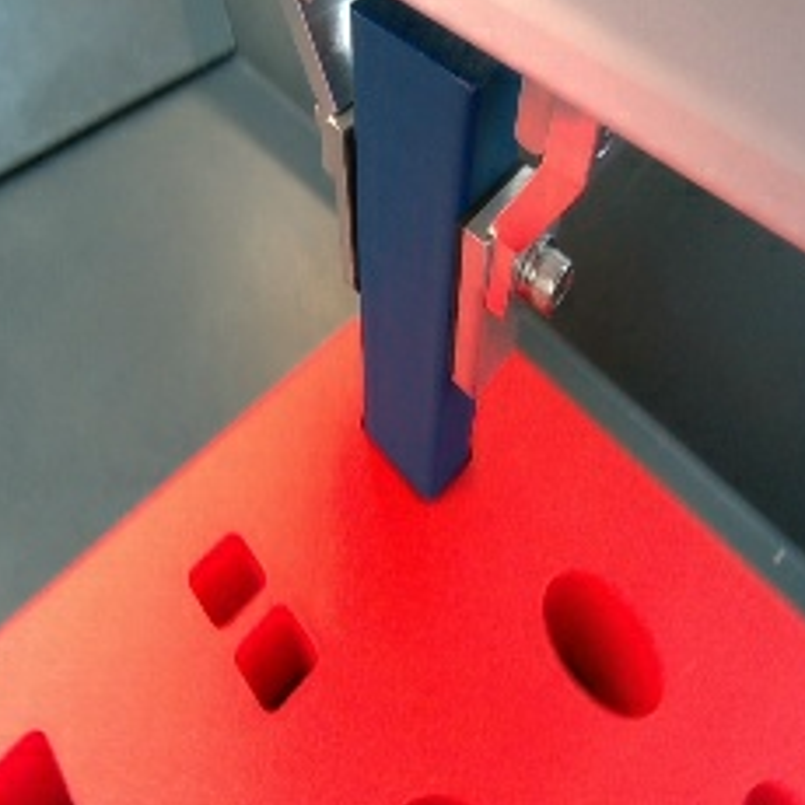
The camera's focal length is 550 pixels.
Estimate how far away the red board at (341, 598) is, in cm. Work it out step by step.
True span ≈ 22.0 cm
Opposite edges: (40, 598), (778, 598)
Span in the image = 778 - 40 = 738 px
Distance from the camera = focal length * true span / span in the image = 550 * 22.0 / 738 = 16.4 cm
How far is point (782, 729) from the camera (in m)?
0.146
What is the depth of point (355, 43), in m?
0.110
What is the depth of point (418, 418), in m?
0.159
